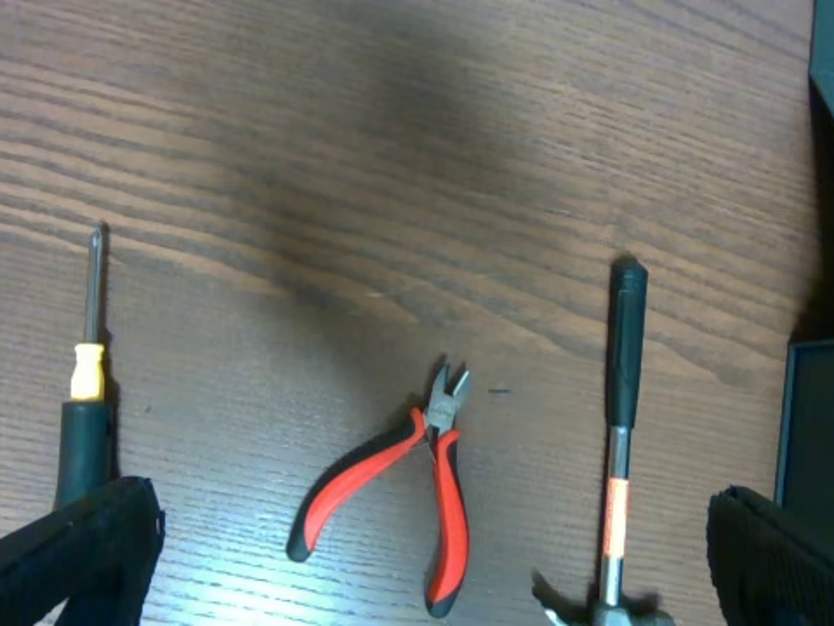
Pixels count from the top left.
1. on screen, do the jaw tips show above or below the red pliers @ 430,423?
In the frame, the jaw tips are below the red pliers @ 430,423.
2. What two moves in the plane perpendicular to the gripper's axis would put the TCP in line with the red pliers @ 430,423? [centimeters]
Aligning the claw with the red pliers @ 430,423 in the tool frame takes 0.3 cm left and 8.6 cm down.
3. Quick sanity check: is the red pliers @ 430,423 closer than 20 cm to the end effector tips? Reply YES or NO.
YES
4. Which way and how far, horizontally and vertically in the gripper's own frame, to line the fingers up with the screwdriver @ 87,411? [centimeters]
The alignment correction needed for the screwdriver @ 87,411 in gripper coordinates is 14.0 cm left and 6.2 cm down.
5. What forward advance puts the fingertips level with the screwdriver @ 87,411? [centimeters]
The forward offset of the screwdriver @ 87,411 from the gripper's fingertips along the gripper's axis is 11.4 cm.
